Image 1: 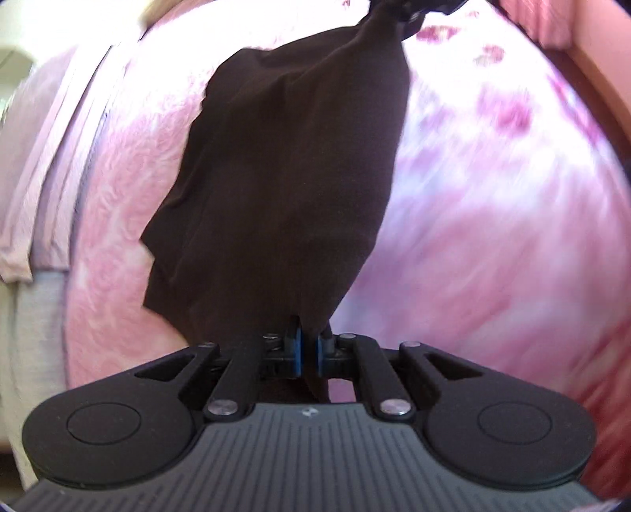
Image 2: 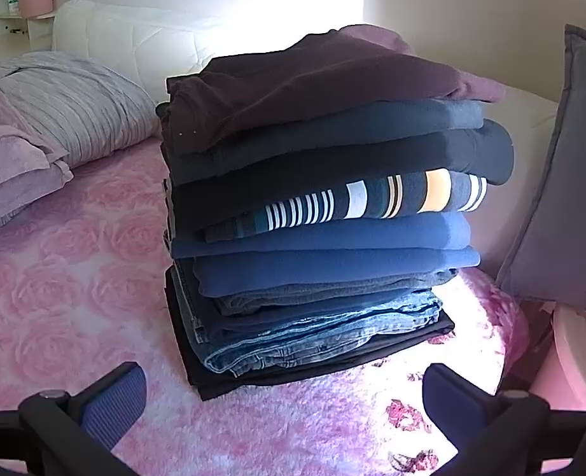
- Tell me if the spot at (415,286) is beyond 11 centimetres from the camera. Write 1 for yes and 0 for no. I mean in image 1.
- 1
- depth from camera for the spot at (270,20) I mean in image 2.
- Relative to the camera, the spot at (270,20) sits at a depth of 102.4 centimetres.
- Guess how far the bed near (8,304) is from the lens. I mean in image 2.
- The bed near (8,304) is at a depth of 66.3 centimetres.
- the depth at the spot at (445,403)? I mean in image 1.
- Along the camera's viewing axis, the spot at (445,403) is 5.7 centimetres out.
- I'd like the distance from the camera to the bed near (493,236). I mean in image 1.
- The depth of the bed near (493,236) is 15.1 centimetres.
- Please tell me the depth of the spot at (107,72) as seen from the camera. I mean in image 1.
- The spot at (107,72) has a depth from the camera of 54.8 centimetres.
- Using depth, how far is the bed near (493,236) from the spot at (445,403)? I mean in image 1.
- Measured in 3D, the distance from the bed near (493,236) to the spot at (445,403) is 13.0 centimetres.
